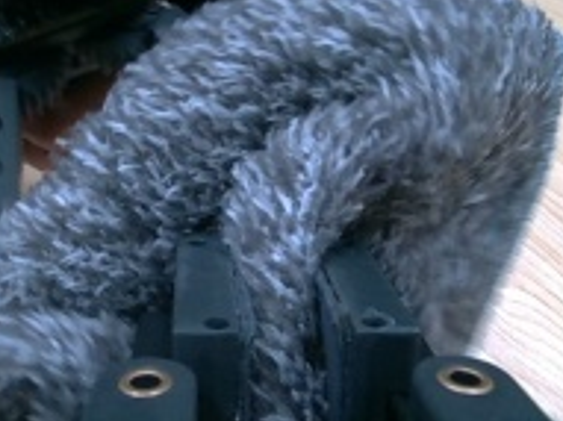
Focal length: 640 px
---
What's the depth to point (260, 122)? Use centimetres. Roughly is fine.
about 9 cm
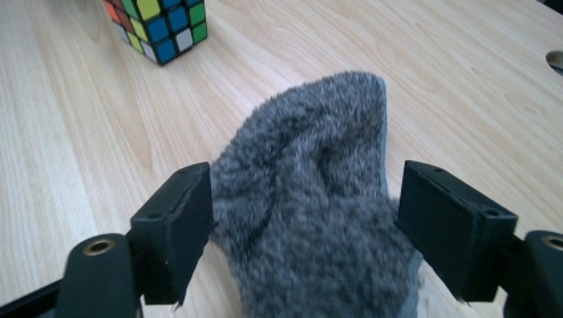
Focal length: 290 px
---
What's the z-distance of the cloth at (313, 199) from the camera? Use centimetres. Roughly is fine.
about 16 cm
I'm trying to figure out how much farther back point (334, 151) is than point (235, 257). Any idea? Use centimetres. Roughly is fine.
about 4 cm
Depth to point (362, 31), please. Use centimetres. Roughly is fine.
about 29 cm
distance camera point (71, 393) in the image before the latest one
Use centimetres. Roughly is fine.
about 8 cm
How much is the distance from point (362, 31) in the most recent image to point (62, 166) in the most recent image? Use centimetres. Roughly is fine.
about 28 cm
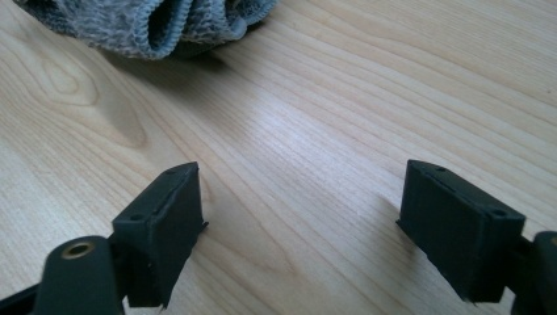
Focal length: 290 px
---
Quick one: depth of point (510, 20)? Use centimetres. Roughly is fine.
about 16 cm
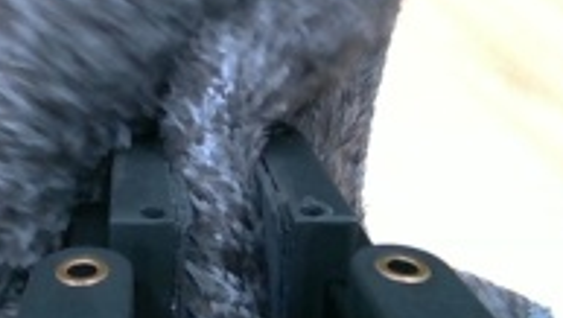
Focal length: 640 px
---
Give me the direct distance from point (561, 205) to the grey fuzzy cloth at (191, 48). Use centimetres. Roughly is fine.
about 21 cm
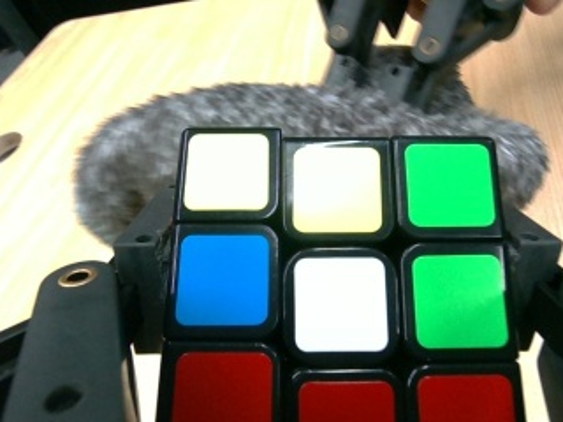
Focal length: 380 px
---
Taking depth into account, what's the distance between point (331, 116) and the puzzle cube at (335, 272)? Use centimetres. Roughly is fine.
about 5 cm
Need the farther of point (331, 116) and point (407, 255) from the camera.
point (331, 116)
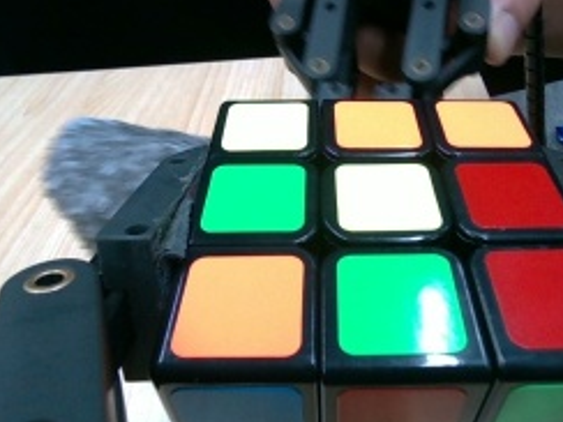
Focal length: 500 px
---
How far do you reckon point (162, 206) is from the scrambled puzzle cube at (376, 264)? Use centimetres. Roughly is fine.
about 4 cm
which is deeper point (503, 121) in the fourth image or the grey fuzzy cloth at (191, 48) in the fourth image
point (503, 121) in the fourth image
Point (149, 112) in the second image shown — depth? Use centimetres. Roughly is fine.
about 21 cm
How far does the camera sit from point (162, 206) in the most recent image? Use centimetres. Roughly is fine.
about 8 cm
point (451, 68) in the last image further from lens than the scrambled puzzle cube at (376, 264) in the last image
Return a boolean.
true
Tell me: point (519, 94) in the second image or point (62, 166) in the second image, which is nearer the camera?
point (62, 166) in the second image
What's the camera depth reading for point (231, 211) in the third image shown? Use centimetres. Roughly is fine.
about 12 cm
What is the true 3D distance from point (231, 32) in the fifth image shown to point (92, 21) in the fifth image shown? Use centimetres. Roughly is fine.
about 24 cm
